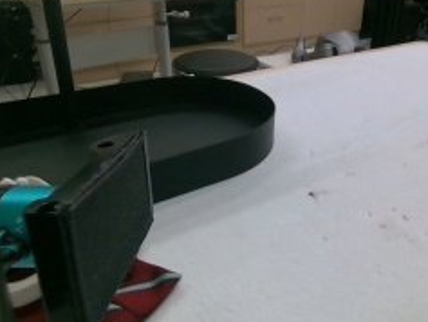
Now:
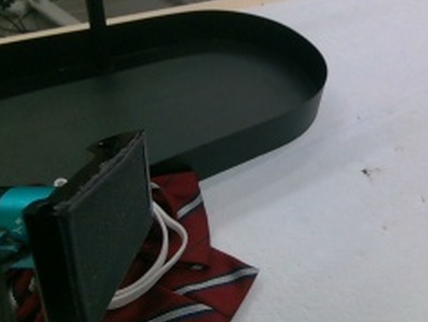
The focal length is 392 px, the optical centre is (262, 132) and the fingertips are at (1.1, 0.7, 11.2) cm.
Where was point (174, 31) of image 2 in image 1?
[142, 97]
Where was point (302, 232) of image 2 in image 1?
[237, 245]
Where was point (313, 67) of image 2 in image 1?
[262, 108]
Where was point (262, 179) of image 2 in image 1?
[205, 204]
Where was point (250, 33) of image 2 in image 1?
[212, 95]
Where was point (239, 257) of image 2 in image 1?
[164, 266]
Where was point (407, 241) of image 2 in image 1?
[348, 249]
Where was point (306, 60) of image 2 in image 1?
[257, 107]
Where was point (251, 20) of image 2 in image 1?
[213, 82]
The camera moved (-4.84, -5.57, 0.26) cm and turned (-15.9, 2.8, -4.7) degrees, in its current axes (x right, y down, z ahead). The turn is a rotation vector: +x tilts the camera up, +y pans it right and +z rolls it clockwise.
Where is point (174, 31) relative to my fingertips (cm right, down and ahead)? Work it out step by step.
Same point in image 1: (142, 97)
Lens distortion: small
With the camera's turn undone = (142, 97) rotated by (15.9, -2.8, 4.7) degrees = (119, -32)
Parallax in y = -32 - 31 = -63 px
Pixels from centre = -32 - 132 = -164 px
Depth = (focal length · move down - pixels from centre · move ahead) / parallax = (392 · (-5.57) - (-164) · 0.26) / (-63) = (-2183.44 - (-42.64)) / (-63) = -2140.8 / (-63) = 34.0 cm
Right of the camera = (x - centre x) · depth / focal length = (174 - 262) · 34.0 / 392 = -7.6 cm
Down from the camera = (y - centre y) · depth / focal length = (31 - 132) · 34.0 / 392 = -8.8 cm
From the fingertips = (right, down, depth) - fingertips = (-7.6, -8.8, 34.0) - (1.1, 0.7, 11.2) = (-8.7, -9.5, 22.8) cm
If I closed now, would that point be between the fingertips? no
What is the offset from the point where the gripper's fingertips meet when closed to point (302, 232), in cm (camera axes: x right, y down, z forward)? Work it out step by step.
Same point in image 1: (237, 245)
Lens distortion: small
With the camera's turn undone = (237, 245) rotated by (15.9, -2.8, 4.7) degrees = (214, 130)
Parallax in y = 130 - 232 = -102 px
Pixels from centre = 130 - 132 = -2 px
Depth = (focal length · move down - pixels from centre · move ahead) / parallax = (392 · (-5.57) - (-2) · 0.26) / (-102) = (-2183.44 - (-0.52)) / (-102) = -2182.92 / (-102) = 21.4 cm
Right of the camera = (x - centre x) · depth / focal length = (302 - 262) · 21.4 / 392 = 2.2 cm
Down from the camera = (y - centre y) · depth / focal length = (232 - 132) · 21.4 / 392 = 5.5 cm
From the fingertips = (right, down, depth) - fingertips = (2.2, 5.5, 21.4) - (1.1, 0.7, 11.2) = (1.1, 4.8, 10.2) cm
If I closed now, would that point be between the fingertips? no
